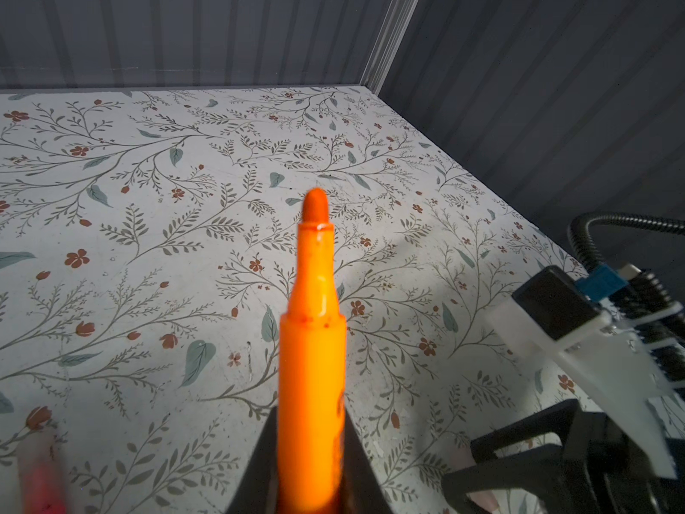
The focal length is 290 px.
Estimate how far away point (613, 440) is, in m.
0.142
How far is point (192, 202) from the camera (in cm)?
30.0
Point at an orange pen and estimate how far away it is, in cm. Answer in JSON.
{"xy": [313, 324], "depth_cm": 5.9}
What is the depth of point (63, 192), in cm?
26.3
